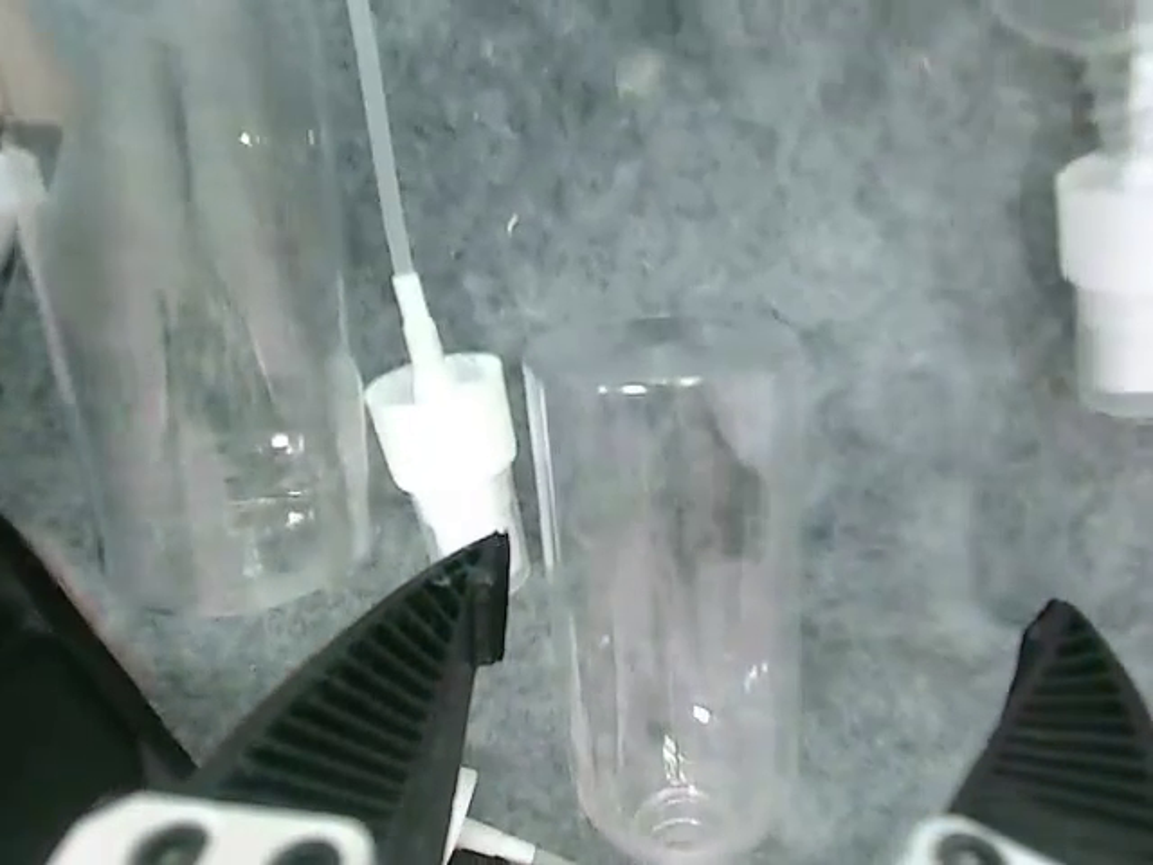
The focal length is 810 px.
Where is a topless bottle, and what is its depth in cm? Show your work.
Pixel: (674, 541)
Opposite edges: (549, 606), (798, 578)
Size in the image = √((798 − 549)² + (606 − 578)²) = 251 px
Real size ≈ 5.1 cm
Depth = focal length × real size ÷ size in the image = 810 × 5.1 ÷ 251 = 16.5 cm
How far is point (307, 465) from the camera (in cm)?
15.6
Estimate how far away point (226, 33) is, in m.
0.129
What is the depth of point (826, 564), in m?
0.164
